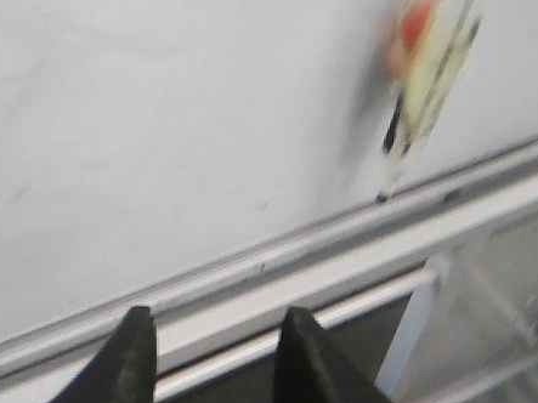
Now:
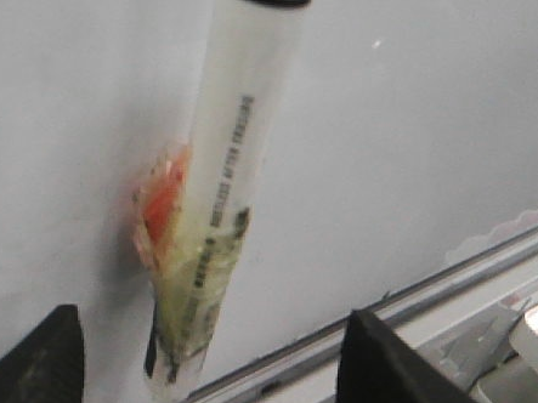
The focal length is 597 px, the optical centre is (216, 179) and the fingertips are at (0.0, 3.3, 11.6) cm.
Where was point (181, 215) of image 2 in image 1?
[434, 24]
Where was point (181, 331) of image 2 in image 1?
[419, 114]
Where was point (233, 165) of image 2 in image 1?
out of view
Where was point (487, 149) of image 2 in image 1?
out of view
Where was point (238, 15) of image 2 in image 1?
out of view
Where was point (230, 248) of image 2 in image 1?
[461, 54]
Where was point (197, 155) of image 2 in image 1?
out of view
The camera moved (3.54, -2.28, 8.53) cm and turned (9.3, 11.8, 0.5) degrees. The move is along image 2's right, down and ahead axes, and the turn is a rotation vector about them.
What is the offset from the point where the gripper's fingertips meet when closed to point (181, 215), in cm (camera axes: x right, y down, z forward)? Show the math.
In image 1: (434, 24)
Lens distortion: small
Without the rotation = (434, 24) rotated by (-9.3, -11.8, -0.5) degrees = (298, 128)
Shift in x = 298 - 181 = 117 px
Pixels from centre = 298 - 216 = 82 px
Depth = (focal length * move right - pixels from centre * move ahead) / shift = (597 * 3.54 - 82 * 8.53) / 117 = (2113.38 - 699.46) / 117 = 1413.92 / 117 = 12.1 cm
Right of the camera = (x - centre x) * depth / focal length = (181 - 216) * 12.1 / 597 = -0.7 cm
Down from the camera = (y - centre y) * depth / focal length = (215 - 179) * 12.1 / 597 = 0.7 cm
Offset = (right, down, depth) - fingertips = (-0.7, 0.7, 12.1) - (0.0, 3.3, 11.6) = (-0.7, -2.6, 0.5) cm
Between the fingers? no
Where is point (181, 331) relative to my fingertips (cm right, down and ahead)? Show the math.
In image 1: (419, 114)
Lens distortion: small
Without the rotation = (419, 114) rotated by (-9.3, -11.8, -0.5) degrees = (288, 211)
Shift in y = 211 - 331 = -120 px
Pixels from centre = 211 - 179 = 32 px
Depth = (focal length * move down - pixels from centre * move ahead) / shift = (597 * (-2.28) - 32 * 8.53) / (-120) = (-1361.16 - 272.96) / (-120) = -1634.12 / (-120) = 13.6 cm
Right of the camera = (x - centre x) * depth / focal length = (181 - 216) * 13.6 / 597 = -0.8 cm
Down from the camera = (y - centre y) * depth / focal length = (331 - 179) * 13.6 / 597 = 3.5 cm
Offset = (right, down, depth) - fingertips = (-0.8, 3.5, 13.6) - (0.0, 3.3, 11.6) = (-0.8, 0.2, 2.0) cm
Between the fingers? no
